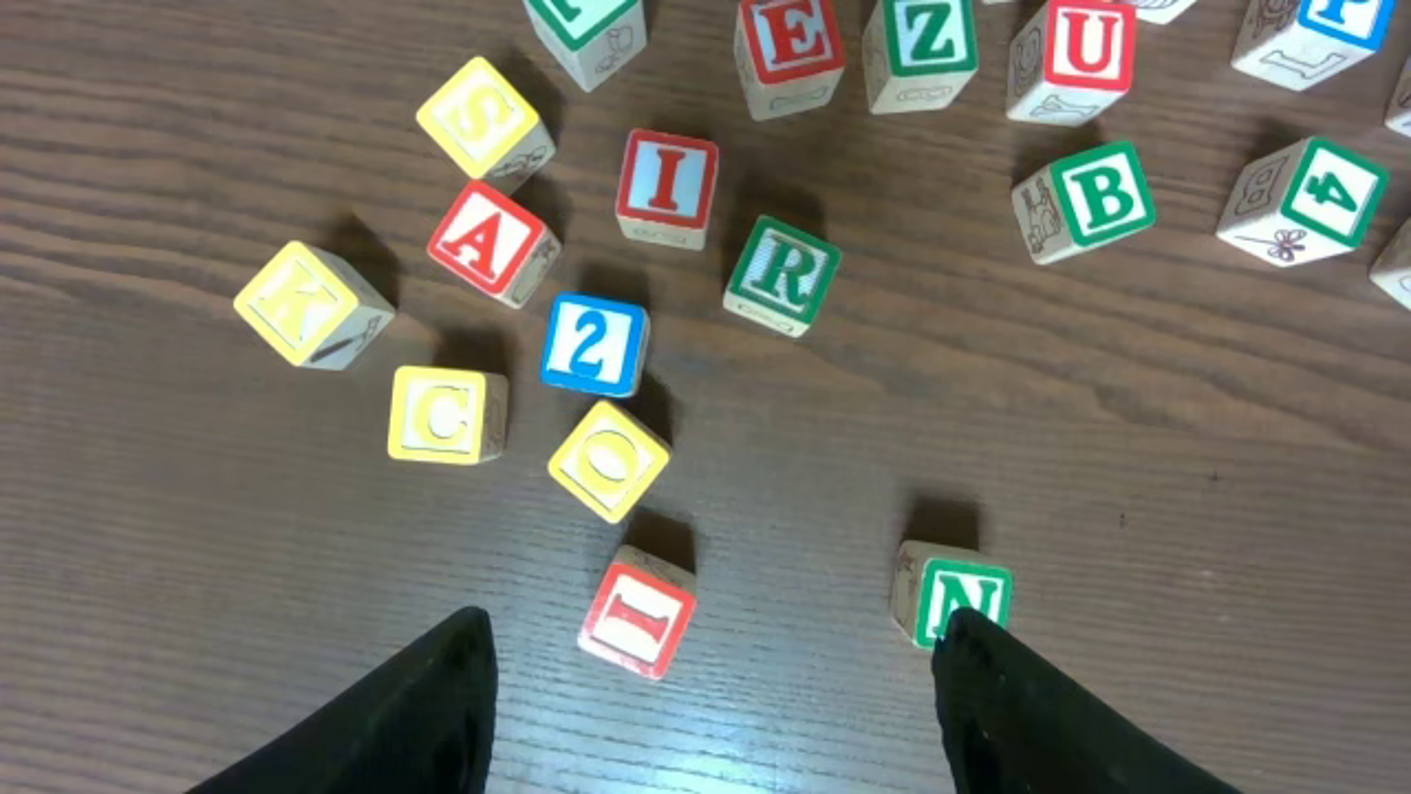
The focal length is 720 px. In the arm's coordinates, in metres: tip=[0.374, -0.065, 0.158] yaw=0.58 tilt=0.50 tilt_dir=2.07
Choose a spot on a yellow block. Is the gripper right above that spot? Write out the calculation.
Yellow block: pixel (609, 459)
Going straight down, the gripper lands at: (686, 509)
Error right in the image ≈ -0.025 m
Error up in the image ≈ 0.020 m
Image right, in the arm's axes = (cos(yaw), sin(yaw)) = (cos(0.58), sin(0.58)) = (0.836, 0.548)
Image up, in the arm's axes = (-sin(yaw), cos(yaw)) = (-0.548, 0.836)
Move = error right · image right + error up · image up = -0.025 · (0.836, 0.548) + 0.020 · (-0.548, 0.836) = (-0.032, 0.003) m
New position = tip + move = (0.374, -0.065) + (-0.032, 0.003) = (0.342, -0.062) m
Length of the move = √((-0.032)² + 0.003²) = 0.032 m
Lined up (within 0.02 m)? 0.032 ≥ 0.02, so no
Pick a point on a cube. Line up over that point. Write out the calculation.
Cube: pixel (1085, 206)
Going straight down, the gripper lands at: (686, 509)
Error right in the image ≈ 0.131 m
Error up in the image ≈ 0.104 m
Image right, in the arm's axes = (cos(yaw), sin(yaw)) = (cos(0.58), sin(0.58)) = (0.836, 0.548)
Image up, in the arm's axes = (-sin(yaw), cos(yaw)) = (-0.548, 0.836)
Move = error right · image right + error up · image up = 0.131 · (0.836, 0.548) + 0.104 · (-0.548, 0.836) = (0.053, 0.159) m
New position = tip + move = (0.374, -0.065) + (0.053, 0.159) = (0.427, 0.094) m
Length of the move = √(0.053² + 0.159²) = 0.168 m
Lined up to begin with (within 0.02 m)? 0.168 ≥ 0.02, so no
